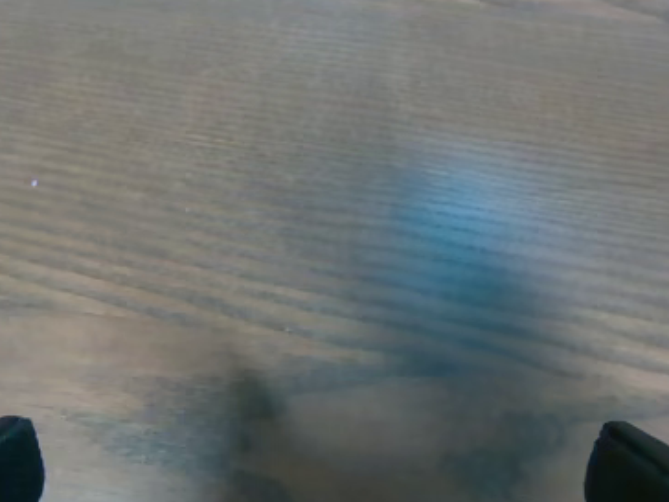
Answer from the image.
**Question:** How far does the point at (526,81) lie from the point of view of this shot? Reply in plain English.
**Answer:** Estimated at 0.266 metres.

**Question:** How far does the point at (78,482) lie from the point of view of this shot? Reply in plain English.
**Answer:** Estimated at 0.183 metres.

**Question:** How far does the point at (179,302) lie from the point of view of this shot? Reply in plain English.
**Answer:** Estimated at 0.211 metres.

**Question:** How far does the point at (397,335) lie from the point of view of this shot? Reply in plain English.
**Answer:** Estimated at 0.210 metres.

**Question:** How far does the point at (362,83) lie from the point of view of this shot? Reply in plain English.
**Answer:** Estimated at 0.262 metres.

